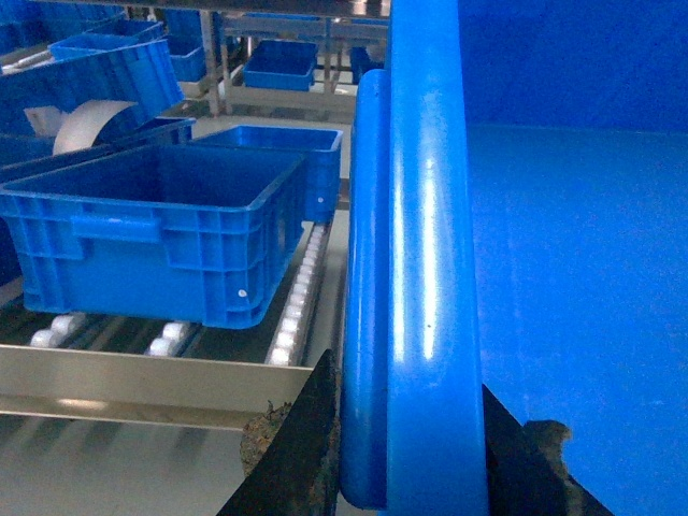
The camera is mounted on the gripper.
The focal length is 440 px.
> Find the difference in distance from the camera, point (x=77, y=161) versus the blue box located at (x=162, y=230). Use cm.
~25.2 centimeters.
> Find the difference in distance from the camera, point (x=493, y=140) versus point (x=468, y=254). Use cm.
~19.8 centimeters.
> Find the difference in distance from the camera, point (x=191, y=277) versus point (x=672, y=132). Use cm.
~24.1 centimeters.
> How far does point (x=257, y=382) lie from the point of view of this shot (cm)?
~47.2 centimeters.
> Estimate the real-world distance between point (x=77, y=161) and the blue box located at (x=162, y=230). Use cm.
~38.7 centimeters.
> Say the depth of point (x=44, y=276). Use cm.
~52.6 centimeters.
